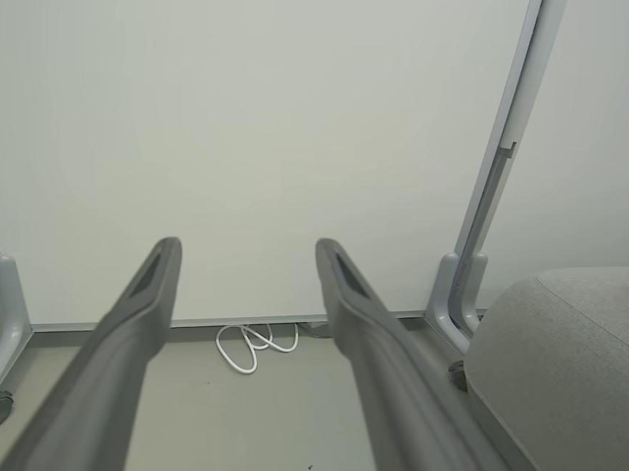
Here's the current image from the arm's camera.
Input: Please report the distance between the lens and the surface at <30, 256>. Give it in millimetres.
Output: About 607 millimetres.
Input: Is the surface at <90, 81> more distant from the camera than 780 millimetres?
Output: No.
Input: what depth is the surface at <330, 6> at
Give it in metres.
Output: About 0.581 metres.
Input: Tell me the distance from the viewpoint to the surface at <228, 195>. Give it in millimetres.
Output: About 669 millimetres.
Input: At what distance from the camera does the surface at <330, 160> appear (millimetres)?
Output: About 699 millimetres.
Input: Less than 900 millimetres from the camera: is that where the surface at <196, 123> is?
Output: Yes.
